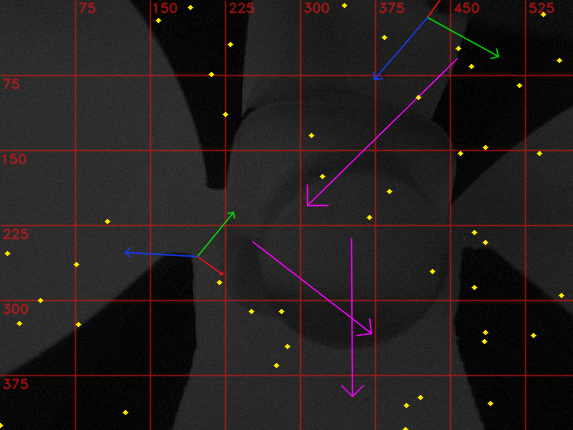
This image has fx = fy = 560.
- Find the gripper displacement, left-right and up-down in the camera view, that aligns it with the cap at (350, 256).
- 4 mm to the right, then 9 mm up
